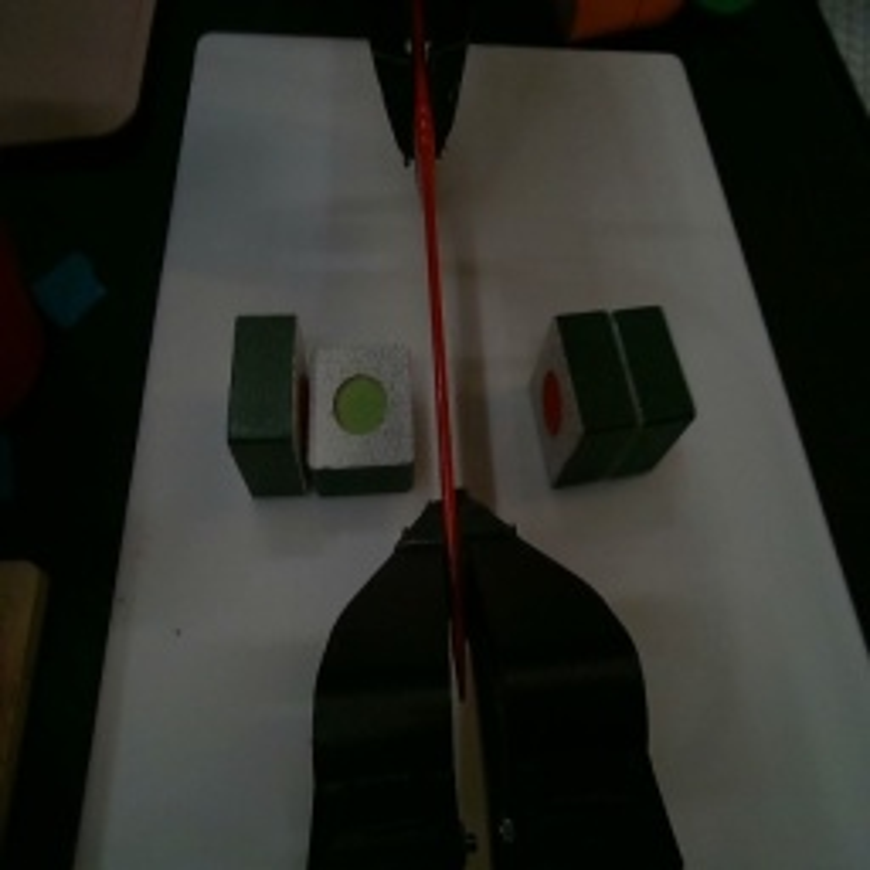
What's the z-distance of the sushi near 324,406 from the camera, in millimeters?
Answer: The sushi near 324,406 sits about 163 millimeters away.
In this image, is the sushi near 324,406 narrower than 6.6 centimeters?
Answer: Yes.
